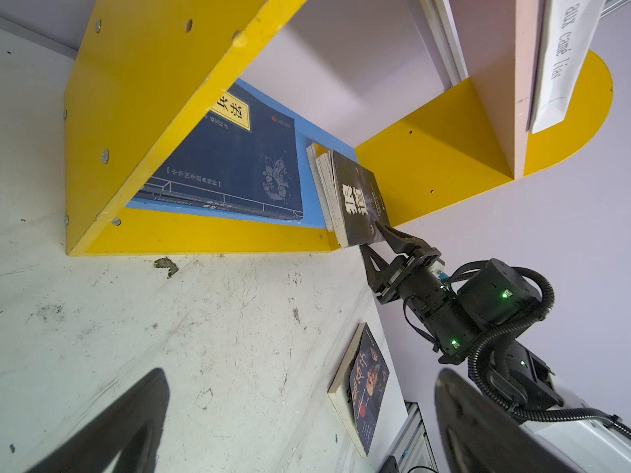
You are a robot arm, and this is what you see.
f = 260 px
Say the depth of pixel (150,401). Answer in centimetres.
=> 8.1 cm
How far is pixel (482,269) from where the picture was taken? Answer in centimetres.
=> 33.5 cm
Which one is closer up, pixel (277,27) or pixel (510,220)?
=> Pixel (277,27)
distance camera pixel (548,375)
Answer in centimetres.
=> 32.9 cm
